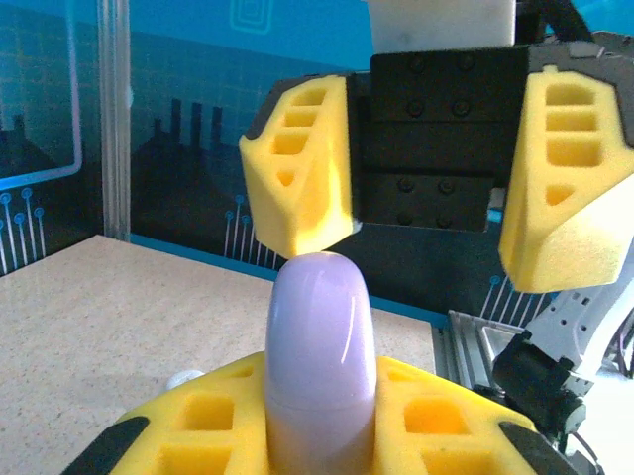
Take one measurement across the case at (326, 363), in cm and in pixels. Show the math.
True span ~ 1.9 cm
Edges: (264, 363), (375, 363)
Span in pixels = 375 - 264 = 111 px
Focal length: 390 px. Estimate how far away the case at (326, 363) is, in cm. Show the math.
Distance from the camera = focal length * true span / span in pixels = 390 * 1.9 / 111 = 6.7 cm
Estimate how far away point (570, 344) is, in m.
0.386
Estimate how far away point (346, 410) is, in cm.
6.0
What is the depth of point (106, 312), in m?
0.581
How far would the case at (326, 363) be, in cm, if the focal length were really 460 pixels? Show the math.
Distance from the camera = focal length * true span / span in pixels = 460 * 1.9 / 111 = 7.9 cm
